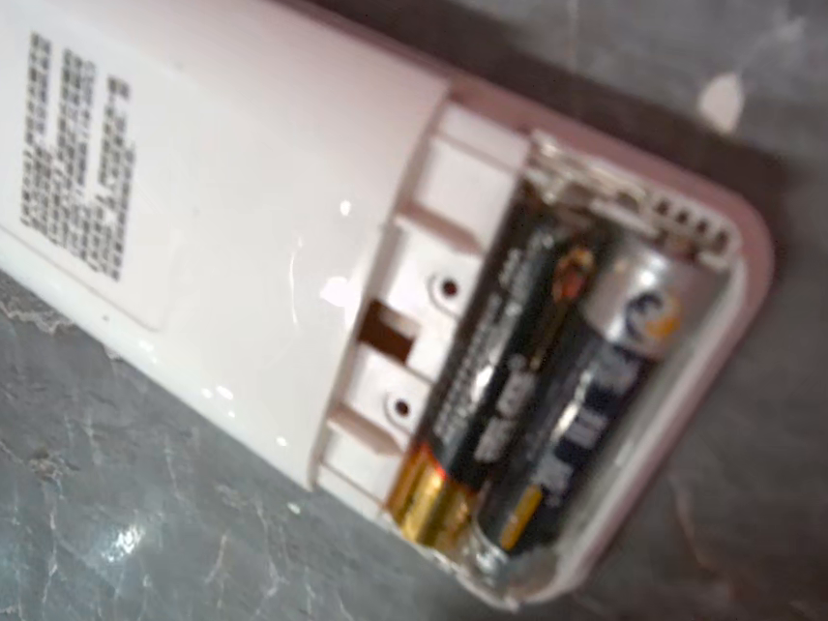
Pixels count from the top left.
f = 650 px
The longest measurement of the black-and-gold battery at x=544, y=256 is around forty-three millimetres.
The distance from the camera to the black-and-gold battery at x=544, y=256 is sixty-six millimetres.
